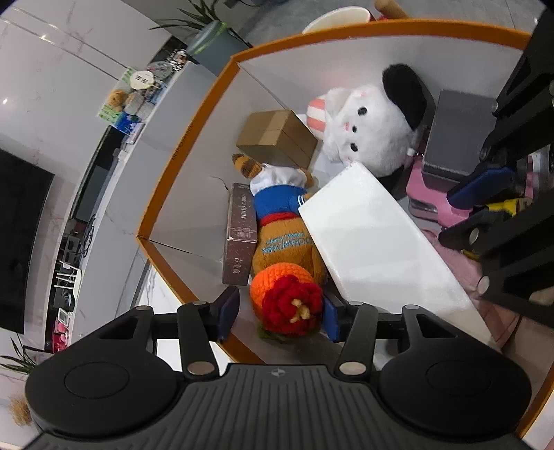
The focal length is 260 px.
[request] At which pixel can you see the orange-rimmed white box, and how far away, in cm?
[reply] [194, 132], 24.1 cm
[request] I'd like the distance from the camera to the point at [144, 166]. Answer in cm.
[reply] 136.5 cm
[request] Work out how much farther the point at [160, 56] lies from the camera than the point at [218, 57] does. Answer in cm.
[reply] 26.1 cm
